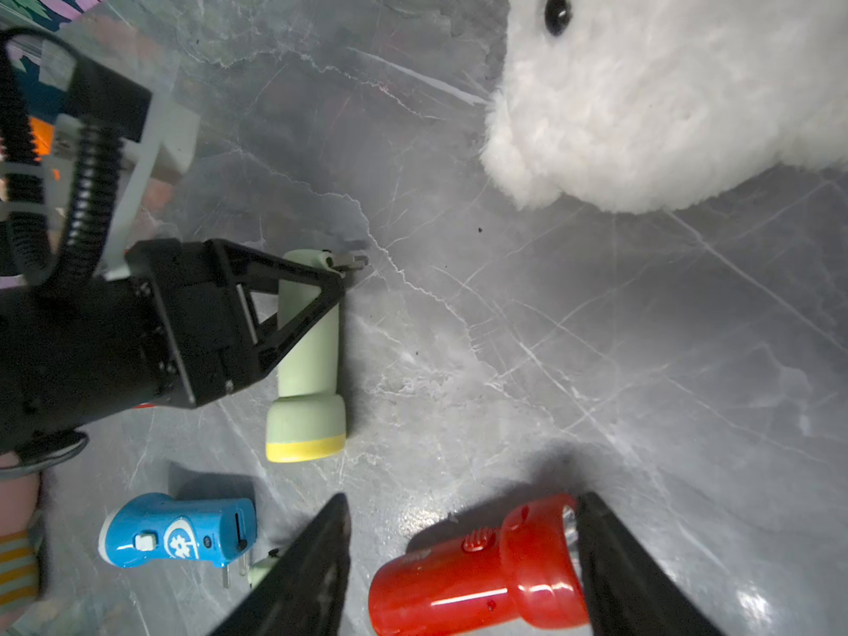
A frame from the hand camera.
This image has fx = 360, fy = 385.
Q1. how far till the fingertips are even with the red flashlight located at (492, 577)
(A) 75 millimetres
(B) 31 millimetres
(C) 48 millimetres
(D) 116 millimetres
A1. (B)

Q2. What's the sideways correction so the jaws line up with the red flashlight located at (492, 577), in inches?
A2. right 0.6 inches

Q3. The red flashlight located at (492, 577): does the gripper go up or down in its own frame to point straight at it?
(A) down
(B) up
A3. (A)

